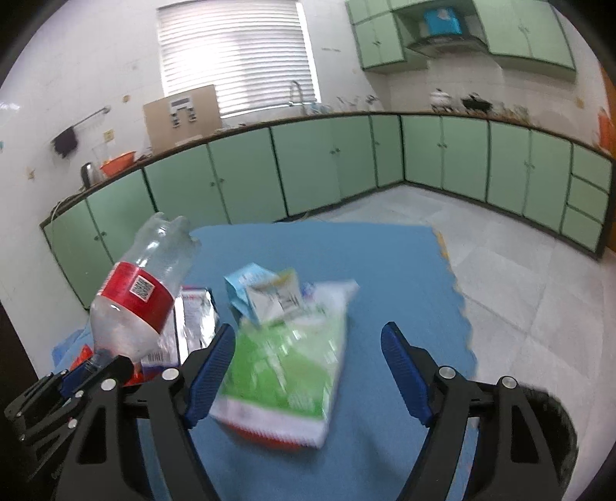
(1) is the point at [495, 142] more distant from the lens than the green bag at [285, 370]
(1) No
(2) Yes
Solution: 2
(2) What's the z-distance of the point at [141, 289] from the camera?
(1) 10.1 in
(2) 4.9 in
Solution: 2
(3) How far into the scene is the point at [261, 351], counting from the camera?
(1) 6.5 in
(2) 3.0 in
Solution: 1
